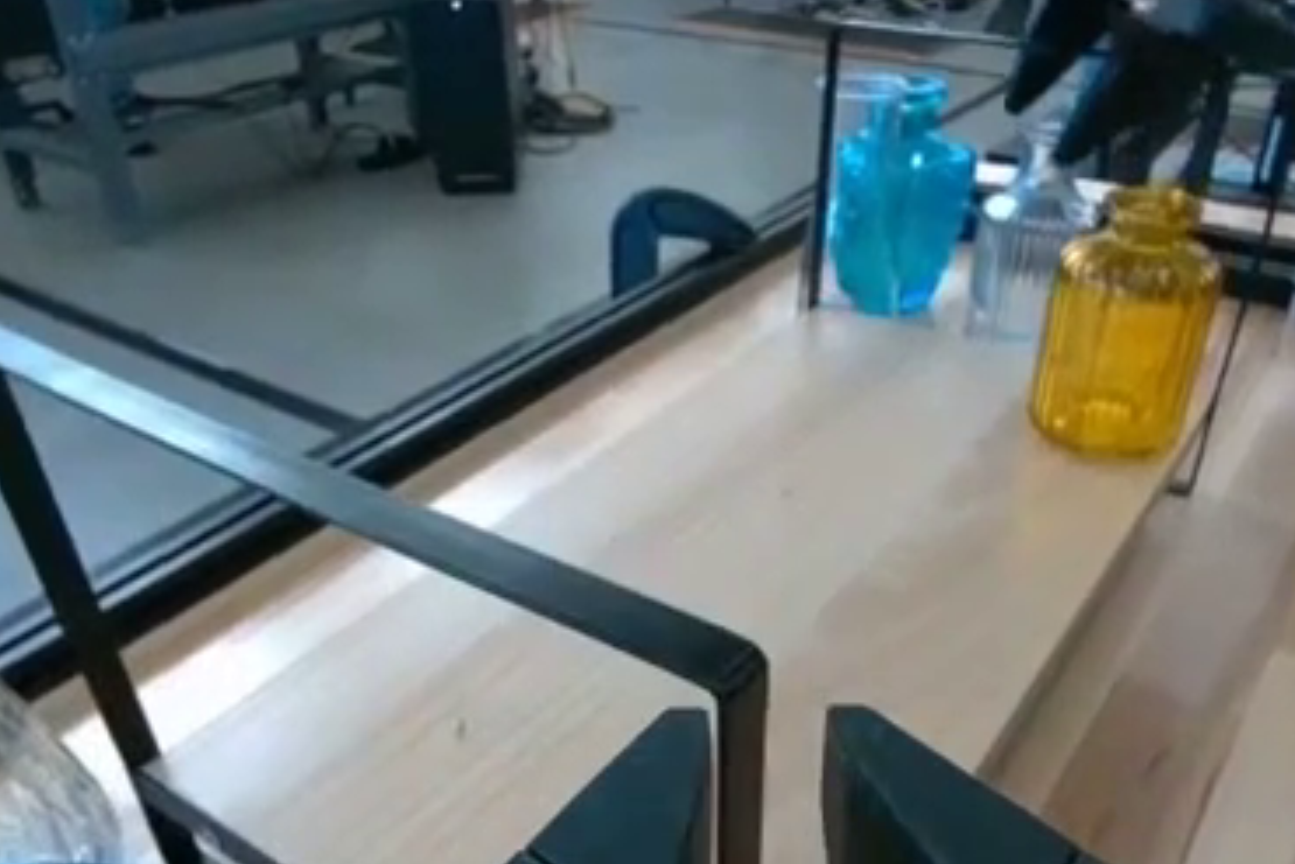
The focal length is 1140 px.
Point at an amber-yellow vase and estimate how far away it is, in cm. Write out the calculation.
Pixel: (1139, 274)
Edges: (1096, 452), (1162, 187)
Size in the image = √((1162 − 1096)² + (452 − 187)²) = 273 px
Real size ≈ 10.3 cm
Distance = focal length × real size / size in the image = 1140 × 10.3 / 273 = 43.0 cm
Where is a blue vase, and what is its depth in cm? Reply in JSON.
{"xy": [904, 169], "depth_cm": 62.8}
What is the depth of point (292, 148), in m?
4.100
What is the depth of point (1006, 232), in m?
0.577
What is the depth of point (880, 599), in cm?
38.2
